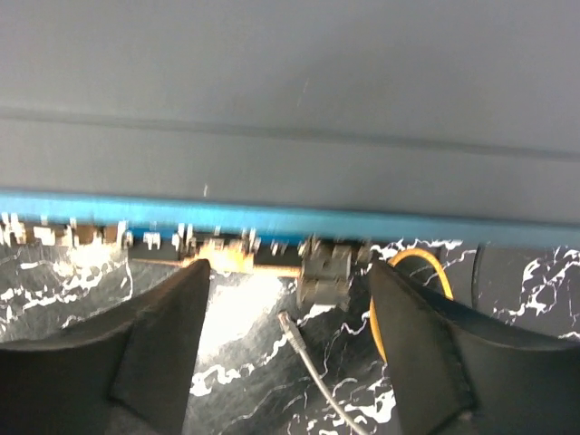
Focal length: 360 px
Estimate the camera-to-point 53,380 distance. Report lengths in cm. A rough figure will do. Close to 5 cm.
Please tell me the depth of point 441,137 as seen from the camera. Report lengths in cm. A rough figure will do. Its depth is about 8 cm.
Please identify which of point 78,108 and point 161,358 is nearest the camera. Point 78,108 is closest.
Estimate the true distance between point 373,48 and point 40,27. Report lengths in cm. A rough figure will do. Looks like 7 cm.
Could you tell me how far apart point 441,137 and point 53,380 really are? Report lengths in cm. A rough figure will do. Estimated: 8 cm.
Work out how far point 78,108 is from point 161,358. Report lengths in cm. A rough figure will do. roughly 7 cm
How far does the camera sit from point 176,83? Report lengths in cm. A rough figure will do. Somewhere near 7 cm.
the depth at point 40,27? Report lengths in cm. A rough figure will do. The depth is 7 cm.
